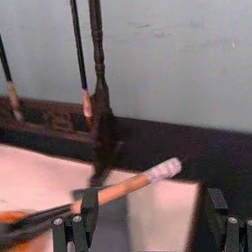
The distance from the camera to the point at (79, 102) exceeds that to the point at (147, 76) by 8.8 cm.
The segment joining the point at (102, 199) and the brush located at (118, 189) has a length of 1.7 cm.
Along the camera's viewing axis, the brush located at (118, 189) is 25.9 cm out.
